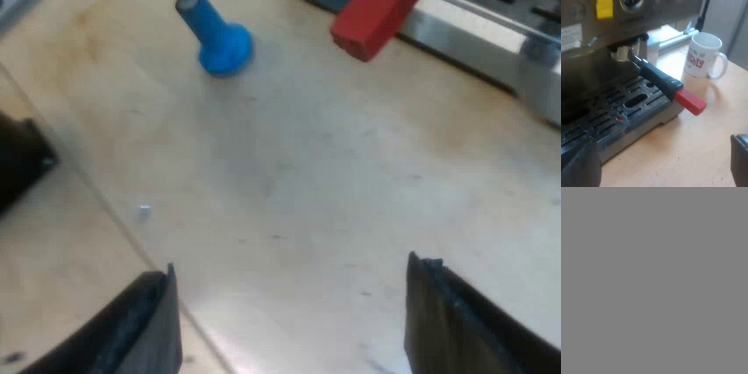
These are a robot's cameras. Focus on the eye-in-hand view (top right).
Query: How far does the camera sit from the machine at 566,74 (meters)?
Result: roughly 0.41 meters
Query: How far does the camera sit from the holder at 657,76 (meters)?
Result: roughly 0.37 meters
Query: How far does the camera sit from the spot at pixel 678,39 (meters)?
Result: roughly 0.75 meters
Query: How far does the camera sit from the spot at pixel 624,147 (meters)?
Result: roughly 0.44 meters
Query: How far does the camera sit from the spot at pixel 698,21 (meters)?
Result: roughly 1.39 meters
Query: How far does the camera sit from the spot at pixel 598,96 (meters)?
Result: roughly 0.46 meters
